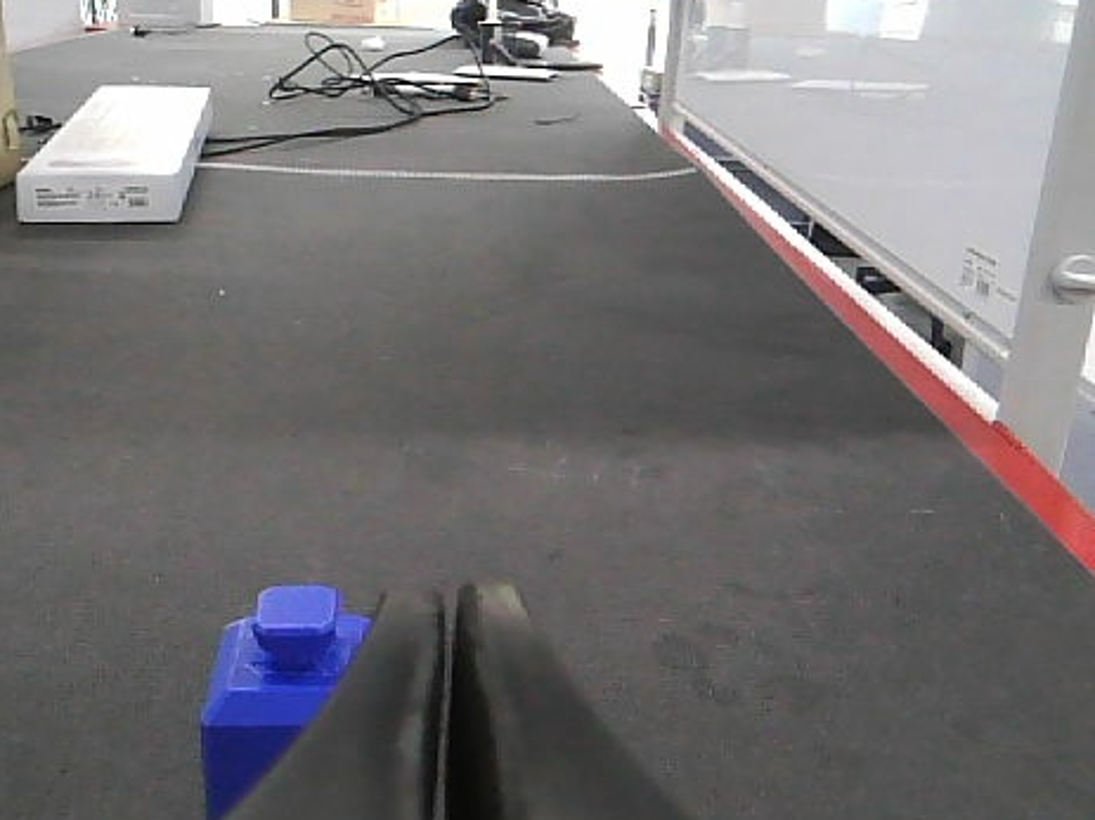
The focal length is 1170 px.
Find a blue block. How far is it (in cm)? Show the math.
Pixel: (280, 665)
Opposite edges: (201, 751), (339, 593)
Apparent span = √((339 − 201)² + (751 − 593)²) = 210 px
Real span ≈ 5.2 cm
Distance from the camera = focal length × real span ÷ apparent span = 1170 × 5.2 ÷ 210 = 29.0 cm
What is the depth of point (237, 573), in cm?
49.4
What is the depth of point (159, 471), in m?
0.585
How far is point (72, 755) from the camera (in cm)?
38.5
